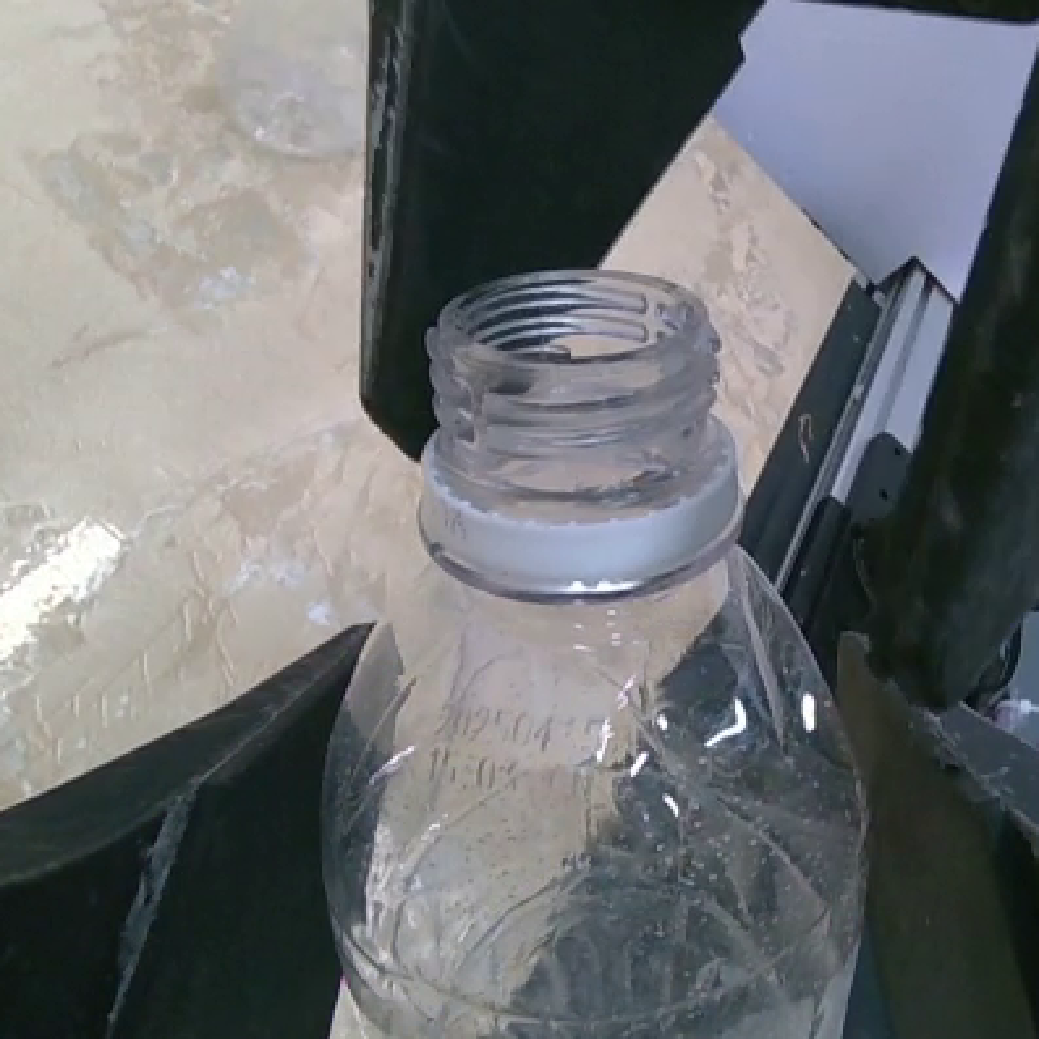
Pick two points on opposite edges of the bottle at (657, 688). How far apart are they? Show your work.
Real size ~ 5.3 cm
Endpoints: (352, 688), (825, 688)
Size in the image = 825 - 352 = 473 px
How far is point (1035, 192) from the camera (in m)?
0.062
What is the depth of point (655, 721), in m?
0.098
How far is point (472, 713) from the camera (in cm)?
9.8
